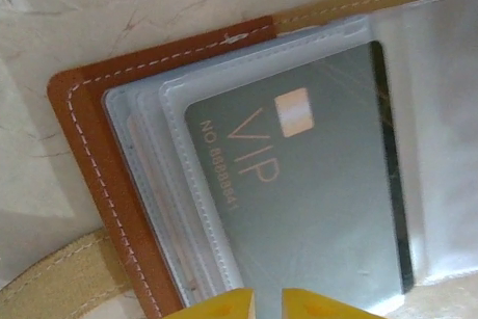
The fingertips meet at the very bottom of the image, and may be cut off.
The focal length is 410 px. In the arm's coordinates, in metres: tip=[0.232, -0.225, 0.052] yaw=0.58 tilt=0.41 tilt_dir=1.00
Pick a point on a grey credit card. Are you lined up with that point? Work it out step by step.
Grey credit card: at (313, 206)
Spot straight below the gripper: (240, 264)
Offset right in the image ≈ 0.021 m
Offset up in the image ≈ 0.015 m
Image right, in the arm's axes = (cos(yaw), sin(yaw)) = (cos(0.58), sin(0.58)) = (0.836, 0.548)
Image up, in the arm's axes = (-sin(yaw), cos(yaw)) = (-0.548, 0.836)
Move = offset right × image right + offset up × image up = 0.021 × (0.836, 0.548) + 0.015 × (-0.548, 0.836) = (0.009, 0.024) m
Target = tip + move = (0.232, -0.225) + (0.009, 0.024) = (0.241, -0.201) m
Distance to move = √(0.009² + 0.024²) = 0.026 m
Lined up (within 0.02 m)? 0.026 ≥ 0.02, so no
